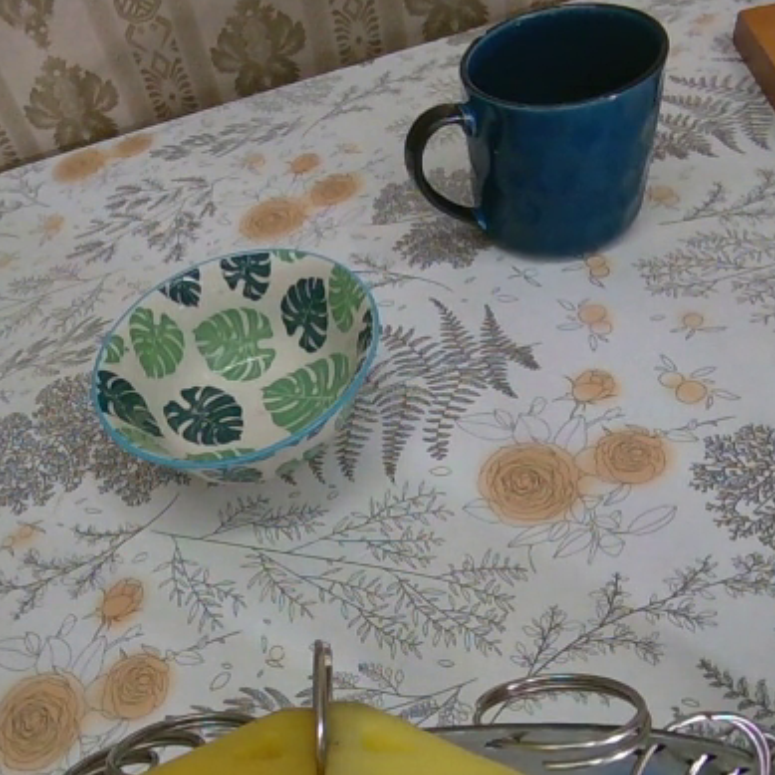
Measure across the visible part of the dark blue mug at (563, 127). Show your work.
True size: about 9.6 cm
Edges: (440, 105), (651, 144)
Size in pixels = sqrt((651 - 440)^2 + (144 - 105)^2) = 215 px
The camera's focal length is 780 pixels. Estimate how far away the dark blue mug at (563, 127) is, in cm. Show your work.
Depth = focal length * true size / size in pixels = 780 * 9.6 / 215 = 34.8 cm
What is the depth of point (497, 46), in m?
0.37
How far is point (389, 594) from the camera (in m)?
0.30
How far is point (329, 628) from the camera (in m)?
0.30
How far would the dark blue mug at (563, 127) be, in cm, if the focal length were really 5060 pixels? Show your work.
Depth = focal length * true size / size in pixels = 5060 * 9.6 / 215 = 225.9 cm
